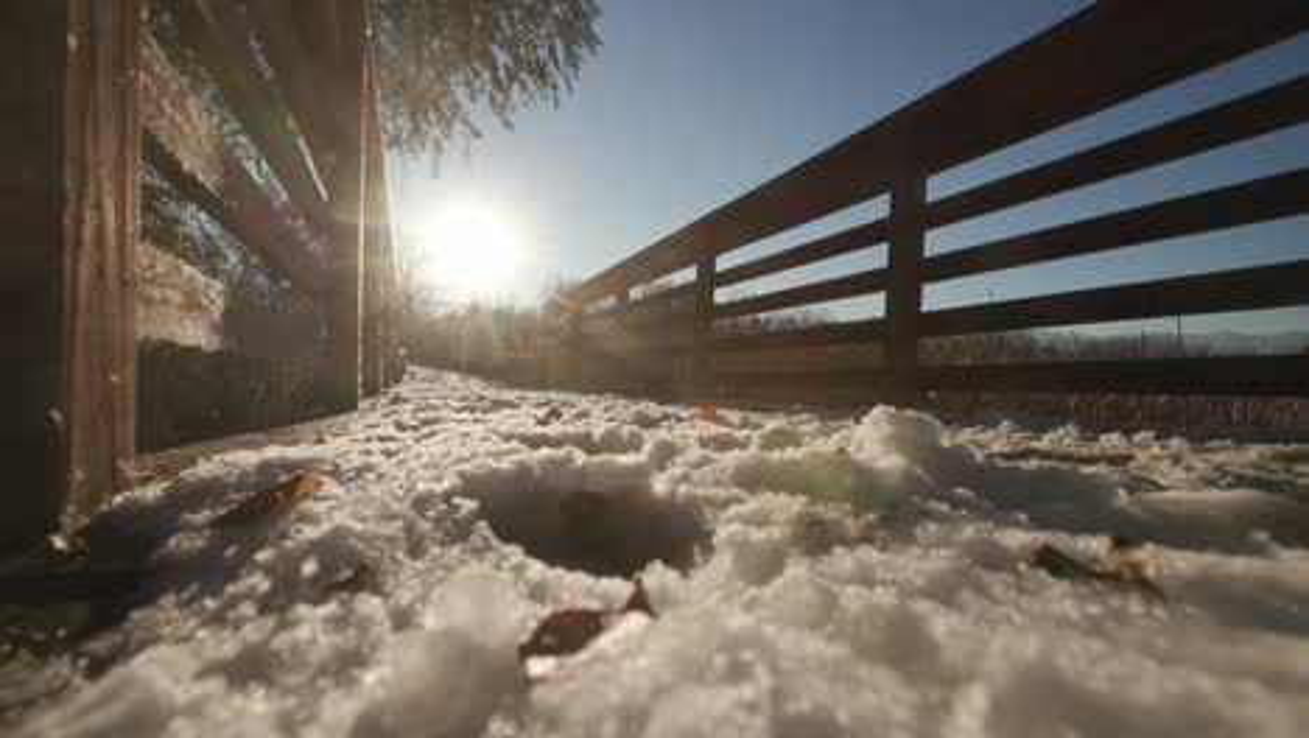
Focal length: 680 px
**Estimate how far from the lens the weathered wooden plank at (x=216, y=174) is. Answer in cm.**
Somewhere near 83.7 centimeters.

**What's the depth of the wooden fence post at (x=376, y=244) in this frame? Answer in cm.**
The camera is 208.0 centimeters from the wooden fence post at (x=376, y=244).

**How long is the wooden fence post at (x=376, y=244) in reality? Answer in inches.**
Best guess, 40.8 inches.

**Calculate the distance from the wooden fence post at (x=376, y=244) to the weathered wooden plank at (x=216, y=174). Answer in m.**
About 1.289 meters.

